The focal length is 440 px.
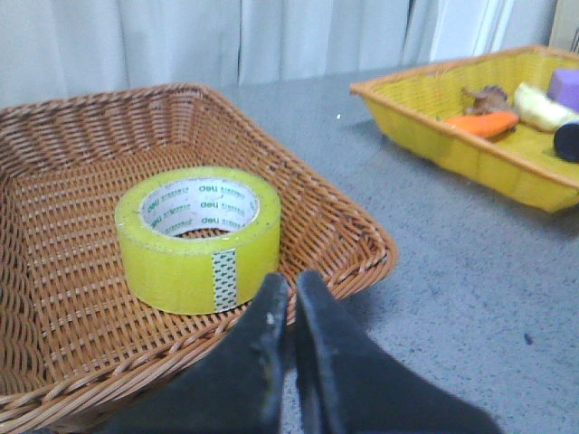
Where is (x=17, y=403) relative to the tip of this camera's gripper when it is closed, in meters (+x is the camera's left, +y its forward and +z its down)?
(0.108, 0.062, 0.048)

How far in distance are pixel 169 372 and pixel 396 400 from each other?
0.546 ft

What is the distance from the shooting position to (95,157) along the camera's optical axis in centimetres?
45.2

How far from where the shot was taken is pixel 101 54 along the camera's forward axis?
589 millimetres

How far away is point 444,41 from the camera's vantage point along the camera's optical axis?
0.88 m

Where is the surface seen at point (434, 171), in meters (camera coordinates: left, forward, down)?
(-0.163, 0.505, -0.031)

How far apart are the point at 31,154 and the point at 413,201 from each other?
37.2 centimetres

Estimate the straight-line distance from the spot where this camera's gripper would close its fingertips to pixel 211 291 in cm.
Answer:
16.7

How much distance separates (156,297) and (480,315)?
0.750 feet

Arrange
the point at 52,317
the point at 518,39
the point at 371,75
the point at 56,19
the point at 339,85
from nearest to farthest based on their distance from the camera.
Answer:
the point at 52,317 < the point at 56,19 < the point at 339,85 < the point at 371,75 < the point at 518,39

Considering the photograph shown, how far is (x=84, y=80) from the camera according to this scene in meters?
0.59

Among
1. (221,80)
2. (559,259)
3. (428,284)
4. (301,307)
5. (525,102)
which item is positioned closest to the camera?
(301,307)

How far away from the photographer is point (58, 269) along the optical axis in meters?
0.32

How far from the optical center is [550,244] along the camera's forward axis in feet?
1.32

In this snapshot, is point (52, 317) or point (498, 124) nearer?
point (52, 317)

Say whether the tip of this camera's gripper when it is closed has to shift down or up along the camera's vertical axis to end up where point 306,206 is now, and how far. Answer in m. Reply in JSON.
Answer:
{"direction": "up", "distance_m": 0.027}

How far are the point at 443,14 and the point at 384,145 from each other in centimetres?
43.0

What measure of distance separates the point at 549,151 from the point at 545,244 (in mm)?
183

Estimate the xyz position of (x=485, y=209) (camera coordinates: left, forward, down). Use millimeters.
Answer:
(-194, 445, 10)

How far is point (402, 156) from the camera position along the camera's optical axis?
0.53m

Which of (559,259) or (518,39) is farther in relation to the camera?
(518,39)

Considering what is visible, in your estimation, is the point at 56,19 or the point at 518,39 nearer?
the point at 56,19

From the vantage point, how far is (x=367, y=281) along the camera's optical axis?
0.25 metres

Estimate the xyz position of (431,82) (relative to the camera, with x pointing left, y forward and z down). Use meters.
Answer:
(-0.187, 0.591, -0.153)

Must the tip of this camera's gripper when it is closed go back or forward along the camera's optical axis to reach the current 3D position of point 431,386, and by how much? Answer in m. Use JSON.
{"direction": "back", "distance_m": 0.053}

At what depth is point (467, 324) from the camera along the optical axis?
0.32 meters

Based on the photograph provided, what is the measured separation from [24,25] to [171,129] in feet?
0.76
